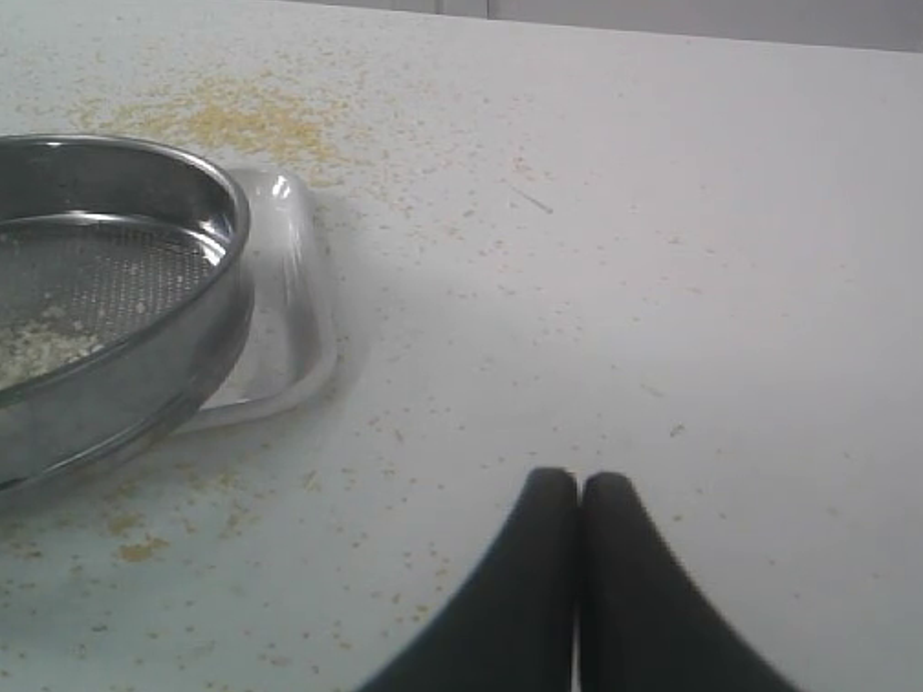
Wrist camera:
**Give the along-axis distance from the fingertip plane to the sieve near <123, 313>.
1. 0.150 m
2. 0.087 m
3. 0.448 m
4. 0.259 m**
4

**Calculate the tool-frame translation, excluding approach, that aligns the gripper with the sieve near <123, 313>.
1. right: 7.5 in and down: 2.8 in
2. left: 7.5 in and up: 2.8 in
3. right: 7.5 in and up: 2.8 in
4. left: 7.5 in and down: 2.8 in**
4

